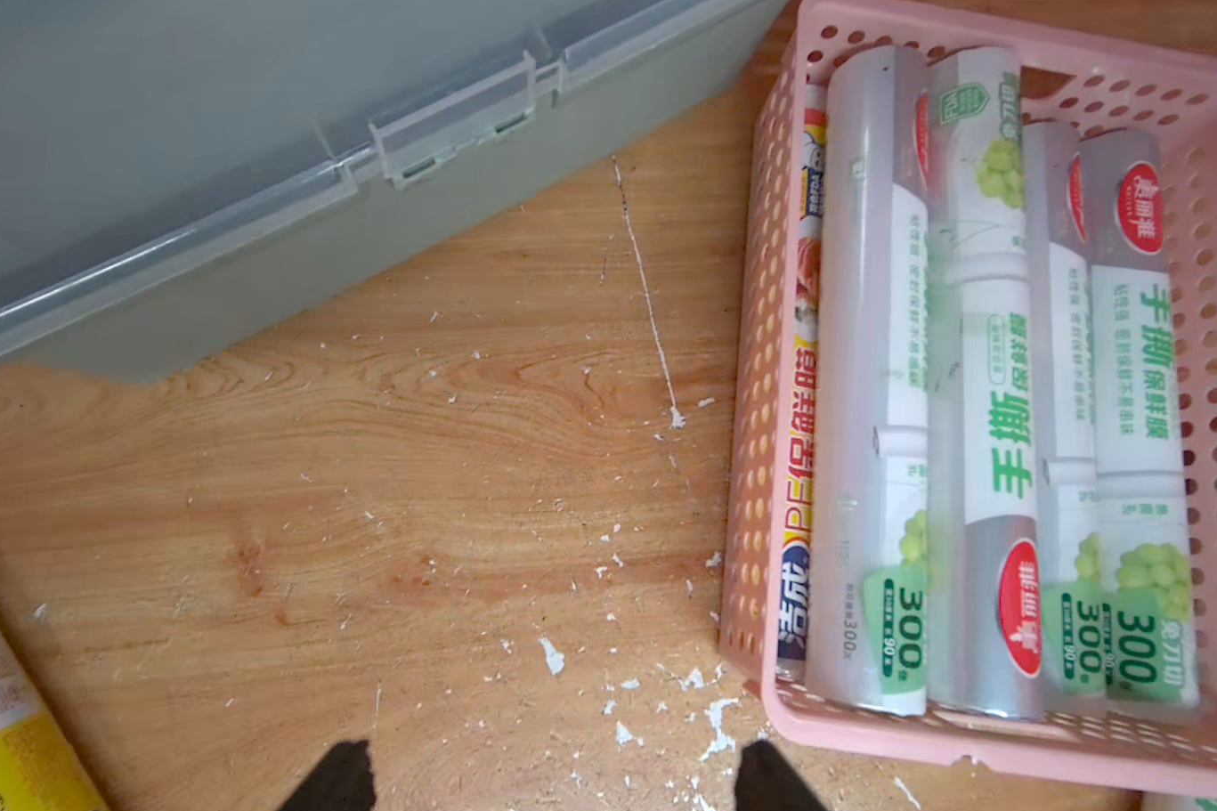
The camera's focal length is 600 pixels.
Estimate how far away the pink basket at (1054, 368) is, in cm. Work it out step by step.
True span ~ 34.0 cm
Edges: (1027, 774), (1078, 33)
Span in the image = sqrt((1078 - 1027)**2 + (774 - 33)**2) = 743 px
Depth = focal length * true span / span in the image = 600 * 34.0 / 743 = 27.5 cm
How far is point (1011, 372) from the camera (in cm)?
27.8
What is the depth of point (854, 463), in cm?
26.8
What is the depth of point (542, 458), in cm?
33.7
